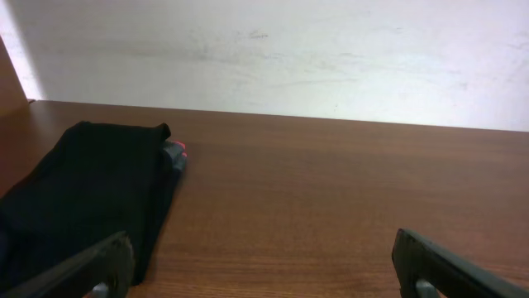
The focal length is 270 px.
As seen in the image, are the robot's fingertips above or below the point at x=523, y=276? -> above
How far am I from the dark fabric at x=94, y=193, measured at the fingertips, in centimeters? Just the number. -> 30.3
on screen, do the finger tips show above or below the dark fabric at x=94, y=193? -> below
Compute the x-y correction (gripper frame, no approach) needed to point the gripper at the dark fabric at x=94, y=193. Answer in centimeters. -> 20.5 left / 11.5 down
